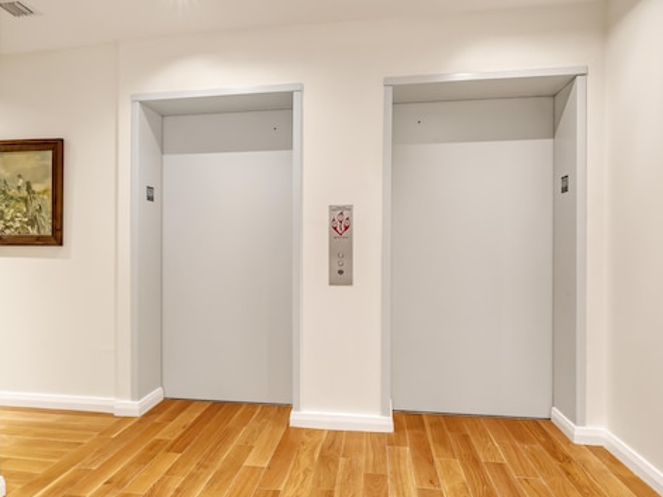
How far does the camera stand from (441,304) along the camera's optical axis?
3.69 metres

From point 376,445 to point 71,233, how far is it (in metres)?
2.70

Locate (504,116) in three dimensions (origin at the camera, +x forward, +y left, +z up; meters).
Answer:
(3.66, -1.22, 0.94)

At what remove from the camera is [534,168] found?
3647 mm

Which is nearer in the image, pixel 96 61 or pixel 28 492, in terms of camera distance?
pixel 28 492

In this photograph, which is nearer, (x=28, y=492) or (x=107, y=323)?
(x=28, y=492)

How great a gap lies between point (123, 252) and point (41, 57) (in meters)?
1.69

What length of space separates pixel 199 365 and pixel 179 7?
2.57m

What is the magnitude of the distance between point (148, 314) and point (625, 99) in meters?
3.43

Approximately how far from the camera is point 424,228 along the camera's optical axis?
3.69 metres

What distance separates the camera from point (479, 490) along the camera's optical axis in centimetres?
253

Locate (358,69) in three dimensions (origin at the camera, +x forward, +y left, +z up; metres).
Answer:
(3.40, -0.17, 1.20)

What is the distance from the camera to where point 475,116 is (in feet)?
12.0

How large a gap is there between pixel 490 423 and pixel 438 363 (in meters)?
0.52

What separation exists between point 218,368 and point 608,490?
2611 mm

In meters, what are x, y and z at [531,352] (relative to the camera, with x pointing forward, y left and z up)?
(3.65, -1.41, -0.74)

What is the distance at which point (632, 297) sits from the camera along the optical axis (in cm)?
293

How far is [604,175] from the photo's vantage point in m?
3.25

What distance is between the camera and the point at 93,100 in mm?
3660

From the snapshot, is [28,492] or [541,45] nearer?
[28,492]

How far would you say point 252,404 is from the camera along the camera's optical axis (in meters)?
3.81
